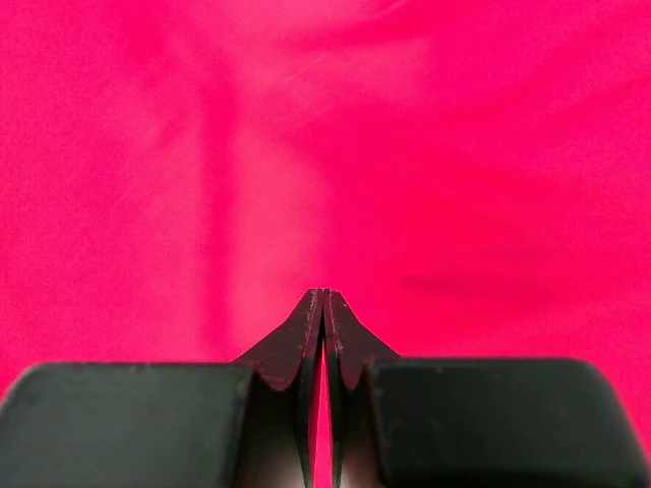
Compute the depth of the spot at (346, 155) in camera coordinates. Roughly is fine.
24 cm.
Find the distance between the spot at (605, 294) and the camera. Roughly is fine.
23 cm.
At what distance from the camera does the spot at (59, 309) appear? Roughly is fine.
27 cm.
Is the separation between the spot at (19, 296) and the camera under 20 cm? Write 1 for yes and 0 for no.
0
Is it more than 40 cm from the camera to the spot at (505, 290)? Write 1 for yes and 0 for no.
0
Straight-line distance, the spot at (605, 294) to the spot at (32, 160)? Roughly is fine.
36 cm.
